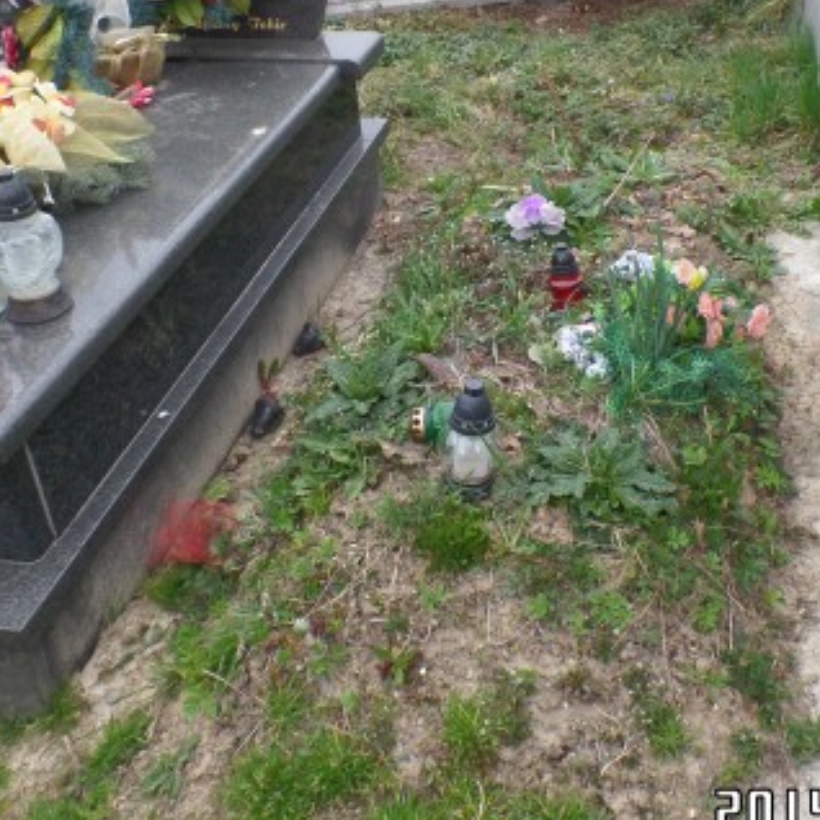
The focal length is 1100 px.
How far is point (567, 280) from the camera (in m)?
3.019
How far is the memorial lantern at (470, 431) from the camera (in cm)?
228.5
